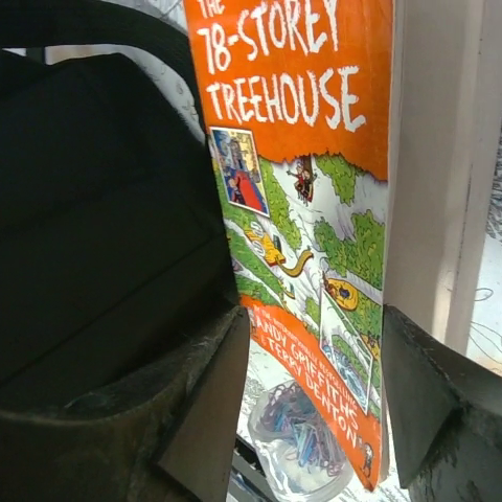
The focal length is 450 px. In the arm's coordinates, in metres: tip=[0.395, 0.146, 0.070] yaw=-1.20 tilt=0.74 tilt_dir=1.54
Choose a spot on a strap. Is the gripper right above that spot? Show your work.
Strap: at (7, 23)
Going straight down, the gripper lands at: (340, 290)
Error right in the picture ≈ -0.210 m
Error up in the picture ≈ 0.070 m
Picture right, in the arm's axes = (cos(yaw), sin(yaw)) = (cos(-1.20), sin(-1.20)) = (0.362, -0.932)
Picture up, in the arm's axes = (-sin(yaw), cos(yaw)) = (0.932, 0.362)
Move = error right * picture right + error up * picture up = -0.210 * (0.362, -0.932) + 0.070 * (0.932, 0.362) = (-0.011, 0.221) m
Goal = tip + move = (0.395, 0.146) + (-0.011, 0.221) = (0.384, 0.367) m
Distance to move = sqrt((-0.011)^2 + 0.221^2) = 0.221 m
Lined up (within 0.02 m)? 0.221 >= 0.02, so no
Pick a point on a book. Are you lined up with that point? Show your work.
Book: at (291, 56)
Going straight down, the gripper lands at: (340, 290)
Error right in the picture ≈ -0.024 m
Error up in the picture ≈ 0.073 m
Picture right, in the arm's axes = (cos(yaw), sin(yaw)) = (cos(-1.20), sin(-1.20)) = (0.362, -0.932)
Picture up, in the arm's axes = (-sin(yaw), cos(yaw)) = (0.932, 0.362)
Move = error right * picture right + error up * picture up = -0.024 * (0.362, -0.932) + 0.073 * (0.932, 0.362) = (0.059, 0.049) m
Goal = tip + move = (0.395, 0.146) + (0.059, 0.049) = (0.454, 0.195) m
Distance to move = sqrt(0.059^2 + 0.049^2) = 0.077 m
Lined up (within 0.02 m)? 0.077 >= 0.02, so no
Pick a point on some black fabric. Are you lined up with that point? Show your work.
Black fabric: at (48, 251)
Going straight down, the gripper lands at: (340, 290)
Error right in the picture ≈ -0.129 m
Error up in the picture ≈ -0.013 m (measured in the arm's xy plane; from this camera angle, the point appears above the landing spot)
Picture right, in the arm's axes = (cos(yaw), sin(yaw)) = (cos(-1.20), sin(-1.20)) = (0.362, -0.932)
Picture up, in the arm's axes = (-sin(yaw), cos(yaw)) = (0.932, 0.362)
Move = error right * picture right + error up * picture up = -0.129 * (0.362, -0.932) + (-0.013) * (0.932, 0.362) = (-0.059, 0.116) m
Goal = tip + move = (0.395, 0.146) + (-0.059, 0.116) = (0.336, 0.262) m
Distance to move = sqrt((-0.059)^2 + 0.116^2) = 0.130 m
Lined up (within 0.02 m)? 0.130 >= 0.02, so no
